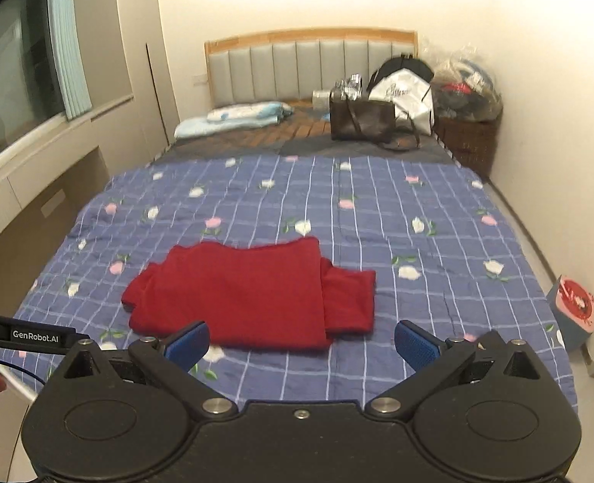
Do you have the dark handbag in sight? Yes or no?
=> Yes
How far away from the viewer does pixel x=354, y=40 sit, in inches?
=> 61.9
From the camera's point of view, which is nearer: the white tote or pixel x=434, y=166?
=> pixel x=434, y=166
